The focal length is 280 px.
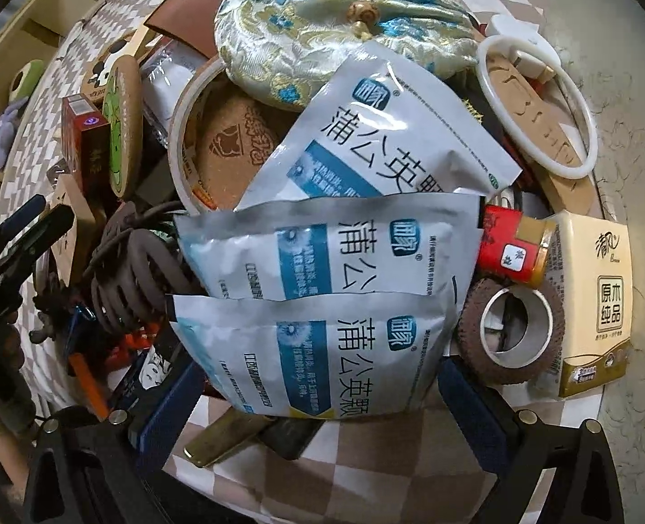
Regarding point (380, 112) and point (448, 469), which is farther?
point (448, 469)

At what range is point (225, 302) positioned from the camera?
0.076 meters

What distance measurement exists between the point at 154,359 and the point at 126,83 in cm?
14.5

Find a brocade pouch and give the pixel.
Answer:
(320, 26)

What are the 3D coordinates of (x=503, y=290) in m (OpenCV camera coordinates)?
(0.058, 0.008, 0.075)

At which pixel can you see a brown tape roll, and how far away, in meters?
[514, 328], 0.091 meters

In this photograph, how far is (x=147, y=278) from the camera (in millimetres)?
95

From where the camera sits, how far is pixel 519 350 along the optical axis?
8.1 cm

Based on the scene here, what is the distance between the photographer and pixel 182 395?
0.079 metres

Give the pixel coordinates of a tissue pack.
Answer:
(595, 301)

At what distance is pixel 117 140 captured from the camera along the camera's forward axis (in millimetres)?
113

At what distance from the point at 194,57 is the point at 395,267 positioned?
0.448 ft

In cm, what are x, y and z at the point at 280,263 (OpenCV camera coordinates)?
(-1.1, 0.0, 7.3)

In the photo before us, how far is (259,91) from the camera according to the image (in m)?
0.074

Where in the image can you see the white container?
(636, 103)

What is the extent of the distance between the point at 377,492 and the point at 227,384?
0.091 m

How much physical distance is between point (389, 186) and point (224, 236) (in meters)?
0.046

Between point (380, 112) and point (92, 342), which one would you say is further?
point (92, 342)

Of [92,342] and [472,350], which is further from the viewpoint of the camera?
[92,342]

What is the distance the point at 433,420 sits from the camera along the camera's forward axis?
0.323ft

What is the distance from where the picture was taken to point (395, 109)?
67 millimetres

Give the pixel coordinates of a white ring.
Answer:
[541,103]
